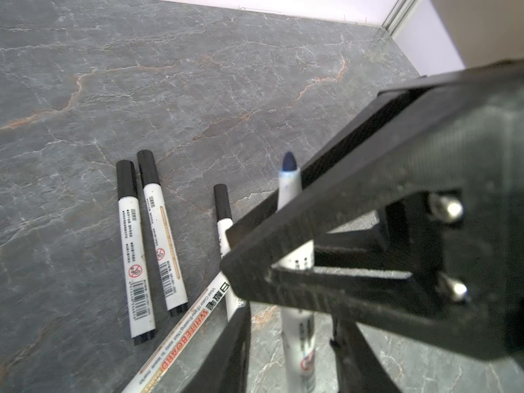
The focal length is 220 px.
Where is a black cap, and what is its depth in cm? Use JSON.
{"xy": [144, 156], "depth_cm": 20.1}
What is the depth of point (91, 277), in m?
0.163
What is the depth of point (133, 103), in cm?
23.2
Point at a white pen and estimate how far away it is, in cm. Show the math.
Position in the image: (172, 281)
Edges: (146, 150), (179, 313)
Apparent size = √((179 − 146)² + (313 − 150)²) = 166 px
Actual size ≈ 13.6 cm
Distance from the camera = focal length × actual size ÷ apparent size = 220 × 13.6 ÷ 166 = 18.0 cm
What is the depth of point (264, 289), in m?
0.072
